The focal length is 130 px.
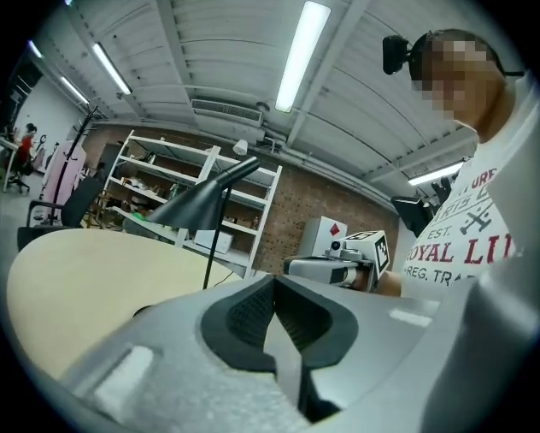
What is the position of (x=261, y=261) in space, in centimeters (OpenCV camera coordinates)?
(-14.4, 79.5, 221.7)

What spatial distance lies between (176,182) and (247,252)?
1844mm

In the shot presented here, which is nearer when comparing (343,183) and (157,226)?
(157,226)

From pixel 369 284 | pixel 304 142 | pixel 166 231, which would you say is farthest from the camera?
pixel 304 142

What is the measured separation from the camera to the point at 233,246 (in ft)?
7.008

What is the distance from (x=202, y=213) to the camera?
22.4cm

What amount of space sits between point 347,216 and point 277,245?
5.296 feet

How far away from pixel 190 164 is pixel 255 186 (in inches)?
53.18

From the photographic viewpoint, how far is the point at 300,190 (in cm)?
243.4

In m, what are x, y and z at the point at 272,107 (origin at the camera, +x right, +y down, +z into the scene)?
(0.043, -1.654, 1.603)

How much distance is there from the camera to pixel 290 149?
2046mm

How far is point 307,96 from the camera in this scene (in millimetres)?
1164

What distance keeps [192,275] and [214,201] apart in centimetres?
52.7

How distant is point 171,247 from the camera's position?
757mm

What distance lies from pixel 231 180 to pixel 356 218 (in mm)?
2998

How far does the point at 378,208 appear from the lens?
104.53 inches

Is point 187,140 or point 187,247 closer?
point 187,247

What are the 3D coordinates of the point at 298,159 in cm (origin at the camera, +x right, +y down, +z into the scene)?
(51.5, -102.3, 217.5)

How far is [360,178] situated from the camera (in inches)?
100.44

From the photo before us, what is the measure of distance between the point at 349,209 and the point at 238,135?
2684 mm

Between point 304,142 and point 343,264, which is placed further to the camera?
point 304,142

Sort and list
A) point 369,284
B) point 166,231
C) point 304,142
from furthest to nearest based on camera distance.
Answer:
point 304,142 → point 166,231 → point 369,284

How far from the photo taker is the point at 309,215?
2410mm
